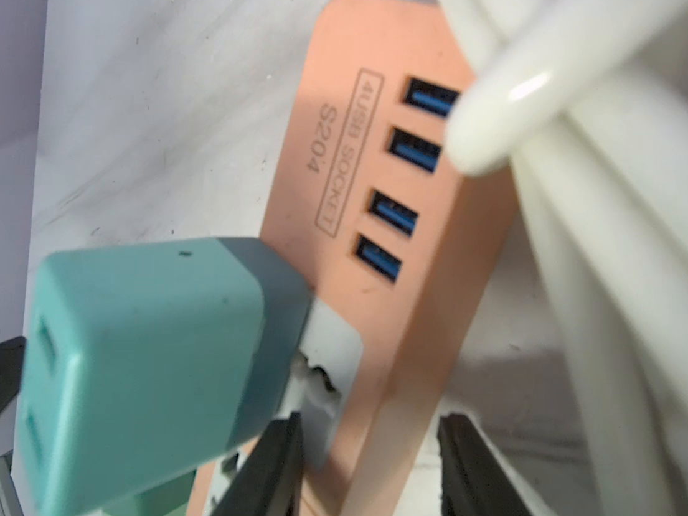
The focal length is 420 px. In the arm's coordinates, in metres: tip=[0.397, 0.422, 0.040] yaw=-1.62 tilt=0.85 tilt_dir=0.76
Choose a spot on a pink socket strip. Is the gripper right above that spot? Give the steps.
Pink socket strip: at (358, 198)
Going straight down, the gripper lands at: (369, 439)
Error right in the picture ~ 0.006 m, ignoring height (the point only appears left of the landing spot because of the viewpoint)
Error up in the picture ~ 0.050 m
Picture right, in the arm's axes = (cos(yaw), sin(yaw)) = (cos(-1.62), sin(-1.62)) = (-0.049, -0.999)
Picture up, in the arm's axes = (-sin(yaw), cos(yaw)) = (0.999, -0.049)
Move = error right * picture right + error up * picture up = 0.006 * (-0.049, -0.999) + 0.050 * (0.999, -0.049) = (0.050, -0.008) m
New position = tip + move = (0.397, 0.422) + (0.050, -0.008) = (0.447, 0.414) m
Distance to move = sqrt(0.050**2 + (-0.008)**2) = 0.051 m
Lined up (within 0.02 m)? 0.051 >= 0.02, so no
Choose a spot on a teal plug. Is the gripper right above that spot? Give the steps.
Teal plug: at (157, 373)
Going straight down, the gripper lands at: (369, 439)
Error right in the picture ~ -0.010 m
Error up in the picture ~ 0.022 m
Picture right, in the arm's axes = (cos(yaw), sin(yaw)) = (cos(-1.62), sin(-1.62)) = (-0.049, -0.999)
Picture up, in the arm's axes = (-sin(yaw), cos(yaw)) = (0.999, -0.049)
Move = error right * picture right + error up * picture up = -0.010 * (-0.049, -0.999) + 0.022 * (0.999, -0.049) = (0.022, 0.009) m
New position = tip + move = (0.397, 0.422) + (0.022, 0.009) = (0.419, 0.431) m
Distance to move = sqrt(0.022**2 + 0.009**2) = 0.024 m
Lined up (within 0.02 m)? 0.024 >= 0.02, so no
